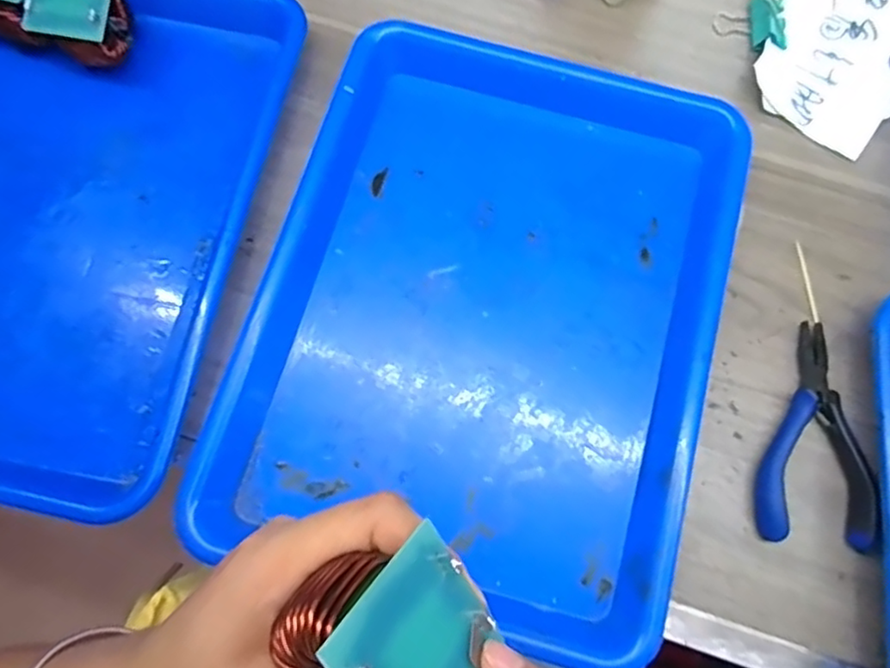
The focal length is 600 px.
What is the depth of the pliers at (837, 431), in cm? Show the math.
Opposite edges: (802, 322), (870, 553)
Actual size parallel to the image plane ~ 13.6 cm
Apparent size = sqrt((870 - 802)**2 + (553 - 322)**2) = 241 px
Distance = focal length * actual size / apparent size = 600 * 13.6 / 241 = 33.9 cm
